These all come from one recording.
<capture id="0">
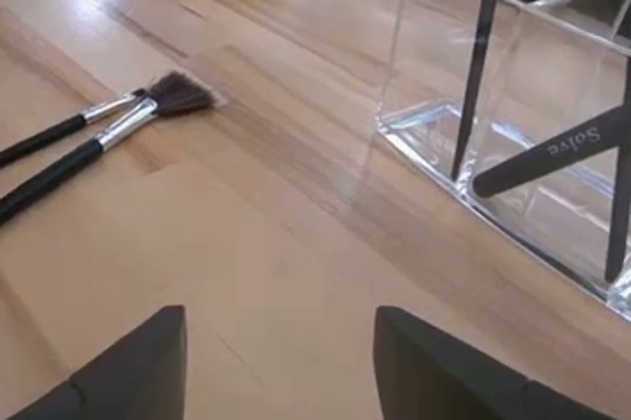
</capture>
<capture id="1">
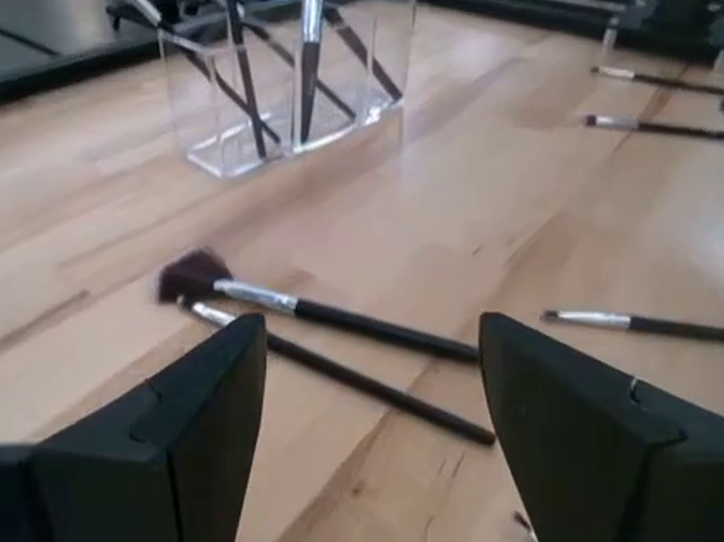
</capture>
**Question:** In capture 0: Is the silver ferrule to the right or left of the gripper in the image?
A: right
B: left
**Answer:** B

